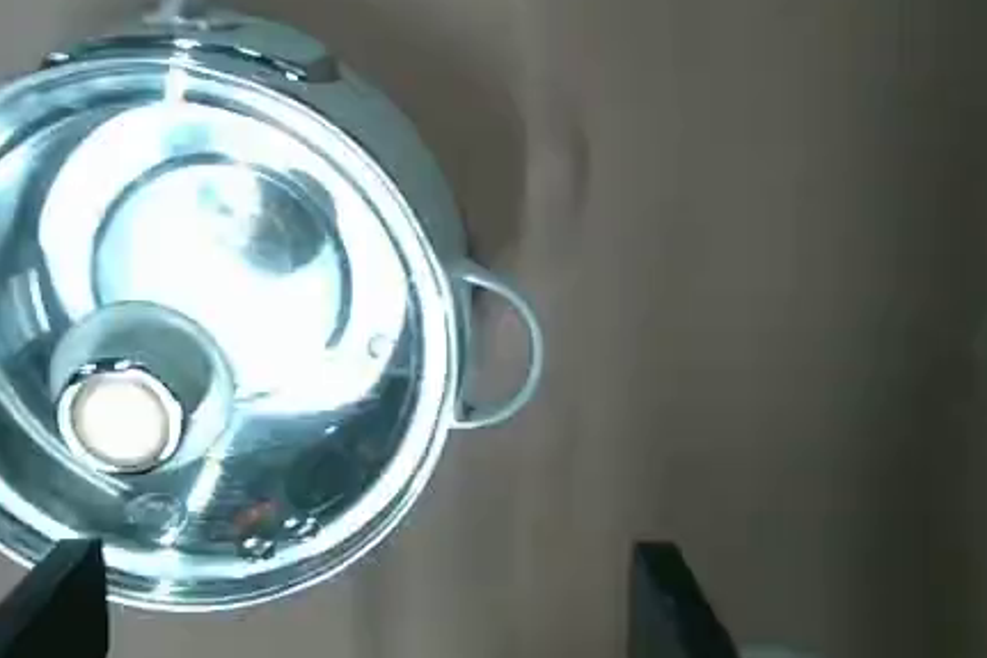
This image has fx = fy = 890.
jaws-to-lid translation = 3.5 inches to the left, 0.2 inches up, 6.7 inches forward
